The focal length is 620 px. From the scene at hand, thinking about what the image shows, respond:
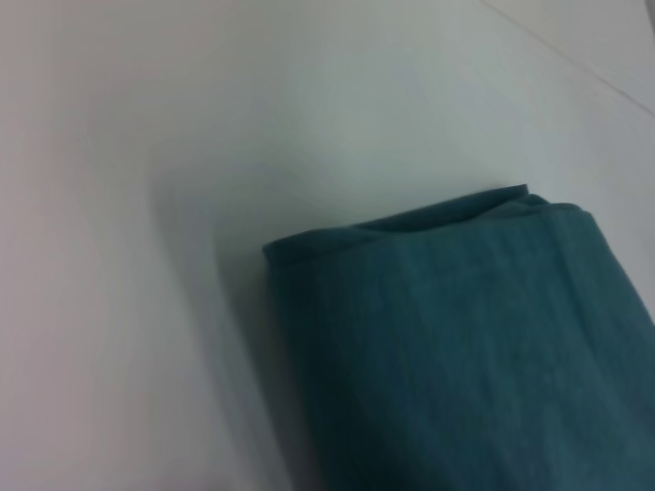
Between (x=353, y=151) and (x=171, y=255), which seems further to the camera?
(x=353, y=151)

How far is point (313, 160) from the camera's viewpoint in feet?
0.83

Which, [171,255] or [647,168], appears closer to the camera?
[171,255]

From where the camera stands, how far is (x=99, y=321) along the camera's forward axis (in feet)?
0.56

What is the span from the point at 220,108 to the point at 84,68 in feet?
0.16

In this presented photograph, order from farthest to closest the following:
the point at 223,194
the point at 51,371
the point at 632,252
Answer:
the point at 632,252 → the point at 223,194 → the point at 51,371

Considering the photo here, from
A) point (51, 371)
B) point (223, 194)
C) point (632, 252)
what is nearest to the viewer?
point (51, 371)

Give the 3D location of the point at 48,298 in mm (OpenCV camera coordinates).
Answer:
(-71, 13, 164)

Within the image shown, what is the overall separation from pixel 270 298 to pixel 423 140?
0.14 metres

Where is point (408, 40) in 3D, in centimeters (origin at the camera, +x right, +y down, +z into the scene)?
(4.6, -11.0, 33.0)

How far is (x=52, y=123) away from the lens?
17.8 centimetres

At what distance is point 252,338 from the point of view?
8.14 inches

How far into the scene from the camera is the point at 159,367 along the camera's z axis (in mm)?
181

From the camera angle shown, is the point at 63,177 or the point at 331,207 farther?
the point at 331,207

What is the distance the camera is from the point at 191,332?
191 mm

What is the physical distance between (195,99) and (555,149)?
11.59 inches

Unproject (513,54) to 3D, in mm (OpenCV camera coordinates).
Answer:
(129, -130, 421)

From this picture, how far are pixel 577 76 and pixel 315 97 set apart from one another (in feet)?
1.06

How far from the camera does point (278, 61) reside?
0.25 m

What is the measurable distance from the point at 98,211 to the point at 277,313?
0.226 feet

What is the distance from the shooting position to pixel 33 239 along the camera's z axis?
0.17m

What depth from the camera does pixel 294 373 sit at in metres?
0.21

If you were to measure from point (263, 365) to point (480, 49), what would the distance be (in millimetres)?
270
